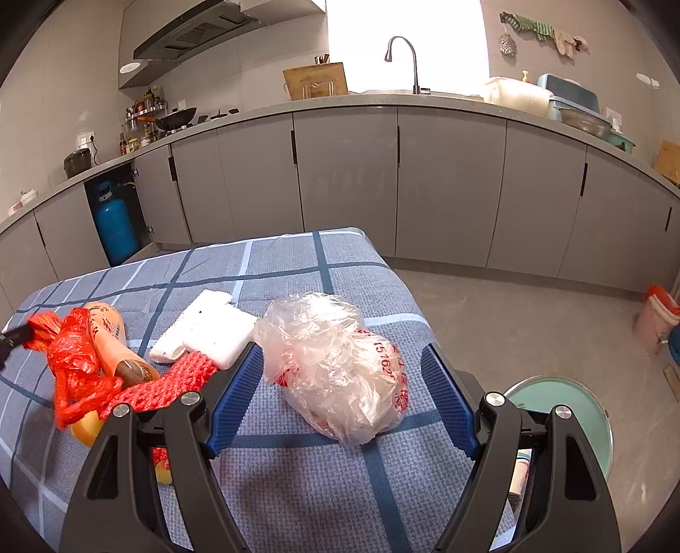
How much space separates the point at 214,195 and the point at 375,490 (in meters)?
1.449

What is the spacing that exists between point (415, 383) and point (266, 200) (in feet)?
3.870

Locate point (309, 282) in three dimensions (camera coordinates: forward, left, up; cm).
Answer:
(30.1, 3.6, -0.3)

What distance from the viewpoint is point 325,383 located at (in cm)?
12.3

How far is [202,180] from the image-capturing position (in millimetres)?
1213

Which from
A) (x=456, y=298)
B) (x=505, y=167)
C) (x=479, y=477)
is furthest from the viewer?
(x=456, y=298)

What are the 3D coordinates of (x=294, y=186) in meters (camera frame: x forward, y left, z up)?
(1.109, 0.206, 0.415)

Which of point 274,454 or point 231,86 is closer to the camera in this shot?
point 274,454

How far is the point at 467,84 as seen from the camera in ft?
3.414

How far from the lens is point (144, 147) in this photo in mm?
1171

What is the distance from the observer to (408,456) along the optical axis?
0.435 feet

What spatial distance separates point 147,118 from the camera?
3.582ft

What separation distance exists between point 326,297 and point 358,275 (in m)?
0.147

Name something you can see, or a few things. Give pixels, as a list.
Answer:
- crumpled clear plastic bag [336, 362]

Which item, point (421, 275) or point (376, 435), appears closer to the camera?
point (376, 435)

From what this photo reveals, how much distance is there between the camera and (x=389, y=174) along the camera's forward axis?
0.969 meters

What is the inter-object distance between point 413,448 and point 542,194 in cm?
111.6

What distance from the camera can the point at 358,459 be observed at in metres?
0.135
